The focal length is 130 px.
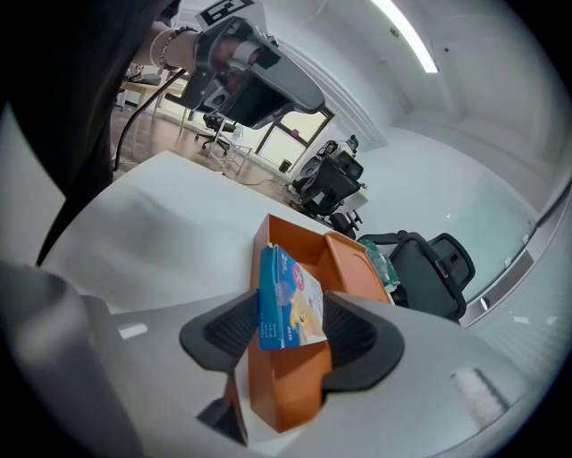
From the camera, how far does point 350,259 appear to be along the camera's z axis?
24.6 centimetres

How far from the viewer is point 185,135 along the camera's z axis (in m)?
1.763

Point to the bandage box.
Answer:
(288, 300)

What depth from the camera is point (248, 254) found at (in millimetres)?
213

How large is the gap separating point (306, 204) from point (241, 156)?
1.725m

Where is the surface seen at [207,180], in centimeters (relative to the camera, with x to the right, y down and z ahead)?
(-18.7, -10.7, 27.5)

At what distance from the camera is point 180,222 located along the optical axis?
0.178 metres

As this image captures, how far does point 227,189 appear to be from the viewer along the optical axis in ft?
0.966

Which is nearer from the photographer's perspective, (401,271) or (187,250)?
(187,250)

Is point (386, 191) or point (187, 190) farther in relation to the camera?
point (386, 191)

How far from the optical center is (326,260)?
0.821ft

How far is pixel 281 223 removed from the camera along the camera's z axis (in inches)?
8.88

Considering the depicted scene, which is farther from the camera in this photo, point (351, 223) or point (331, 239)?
point (351, 223)

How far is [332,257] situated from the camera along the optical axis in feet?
0.737

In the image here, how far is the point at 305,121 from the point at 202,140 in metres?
2.154

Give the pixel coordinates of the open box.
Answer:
[284,394]

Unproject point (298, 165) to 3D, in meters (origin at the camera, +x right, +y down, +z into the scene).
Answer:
(0.250, -1.418, 2.990)

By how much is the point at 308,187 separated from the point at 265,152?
1828 mm

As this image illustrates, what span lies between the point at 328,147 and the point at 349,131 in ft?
2.817
